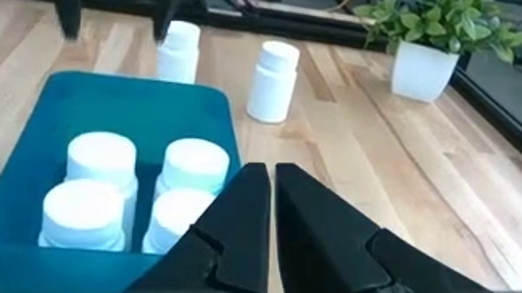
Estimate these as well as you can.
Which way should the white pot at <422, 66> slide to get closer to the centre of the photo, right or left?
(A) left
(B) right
A
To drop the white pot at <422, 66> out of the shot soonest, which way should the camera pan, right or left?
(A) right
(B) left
B
